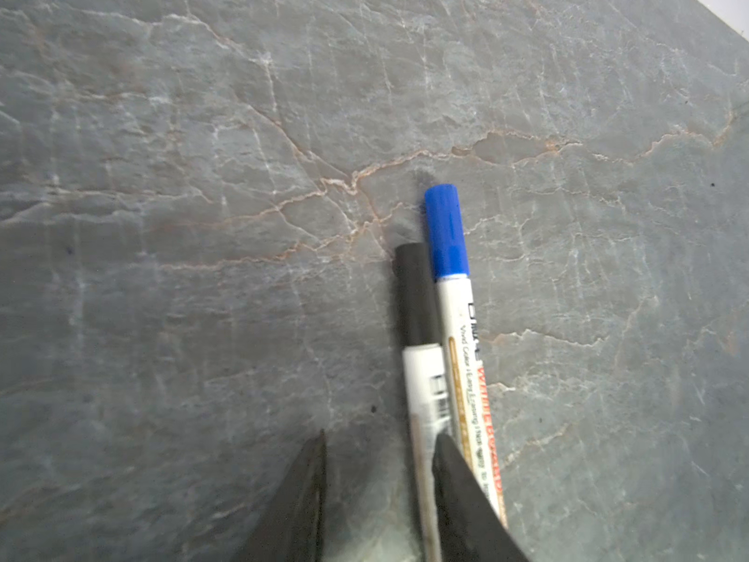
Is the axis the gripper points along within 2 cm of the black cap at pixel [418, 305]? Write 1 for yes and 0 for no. 0
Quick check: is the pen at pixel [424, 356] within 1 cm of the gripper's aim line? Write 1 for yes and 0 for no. 0
